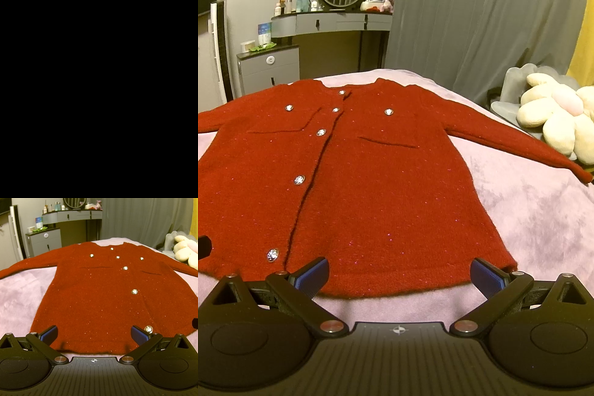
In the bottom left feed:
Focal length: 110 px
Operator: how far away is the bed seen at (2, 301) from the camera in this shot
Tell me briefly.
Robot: 241 mm.
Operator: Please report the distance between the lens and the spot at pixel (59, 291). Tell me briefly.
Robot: 268 mm, roughly.
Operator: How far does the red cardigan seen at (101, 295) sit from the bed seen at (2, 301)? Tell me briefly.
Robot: Approximately 286 mm.
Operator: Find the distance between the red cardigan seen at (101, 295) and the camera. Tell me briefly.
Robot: Roughly 269 mm.
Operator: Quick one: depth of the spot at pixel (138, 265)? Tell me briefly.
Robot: 408 mm.
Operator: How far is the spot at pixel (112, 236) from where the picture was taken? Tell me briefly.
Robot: Looks like 1621 mm.
